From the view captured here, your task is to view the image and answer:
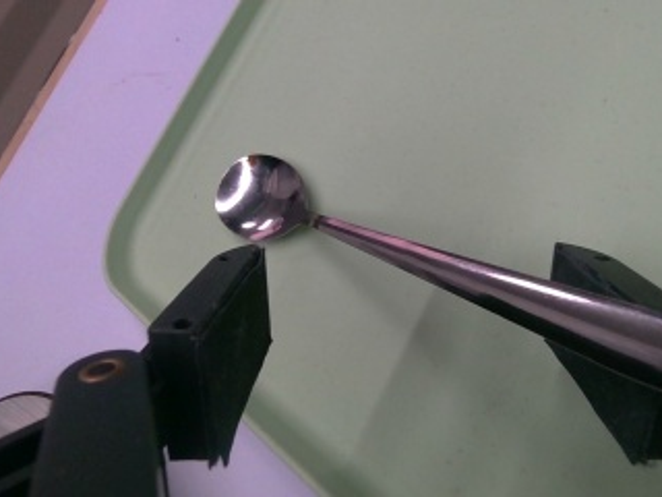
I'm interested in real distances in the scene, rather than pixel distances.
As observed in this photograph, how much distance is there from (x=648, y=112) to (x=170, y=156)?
0.681 feet

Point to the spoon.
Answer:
(420, 272)

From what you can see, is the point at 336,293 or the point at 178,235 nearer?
the point at 336,293

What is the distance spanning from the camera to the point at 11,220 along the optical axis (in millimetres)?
328

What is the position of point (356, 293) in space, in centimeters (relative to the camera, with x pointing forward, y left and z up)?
(15.4, -0.9, -1.5)

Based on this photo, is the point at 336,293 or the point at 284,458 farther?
the point at 336,293

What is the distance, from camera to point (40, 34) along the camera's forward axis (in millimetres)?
1198

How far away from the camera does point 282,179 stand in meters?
0.181

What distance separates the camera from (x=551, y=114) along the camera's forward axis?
136 mm

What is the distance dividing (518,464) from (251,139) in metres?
0.169

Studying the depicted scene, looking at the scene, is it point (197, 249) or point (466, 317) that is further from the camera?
point (197, 249)

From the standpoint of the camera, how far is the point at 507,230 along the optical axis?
5.22 inches

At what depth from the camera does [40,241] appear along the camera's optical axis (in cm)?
29.5

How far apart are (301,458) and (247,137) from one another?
0.142 m

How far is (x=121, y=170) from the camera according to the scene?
10.65 inches

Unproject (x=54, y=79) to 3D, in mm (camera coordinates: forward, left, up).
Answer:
(428, 253, 155)

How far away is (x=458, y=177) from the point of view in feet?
0.484

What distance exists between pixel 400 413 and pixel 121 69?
0.978 feet
